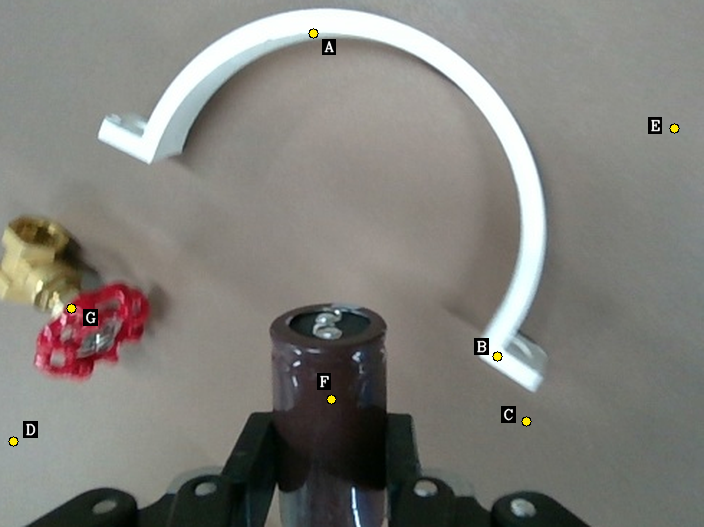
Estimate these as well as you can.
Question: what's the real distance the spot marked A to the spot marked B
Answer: 13.7 centimetres

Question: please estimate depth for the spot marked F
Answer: 14.1 centimetres

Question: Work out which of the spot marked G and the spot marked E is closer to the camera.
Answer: the spot marked E

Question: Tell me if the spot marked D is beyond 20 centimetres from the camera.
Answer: yes

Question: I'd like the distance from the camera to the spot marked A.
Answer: 19.8 centimetres

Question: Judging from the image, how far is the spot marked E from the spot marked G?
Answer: 24.1 centimetres

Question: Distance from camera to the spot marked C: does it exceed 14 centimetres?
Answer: yes

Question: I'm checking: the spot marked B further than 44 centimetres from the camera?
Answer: no

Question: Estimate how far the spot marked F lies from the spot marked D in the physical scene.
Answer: 27.1 centimetres

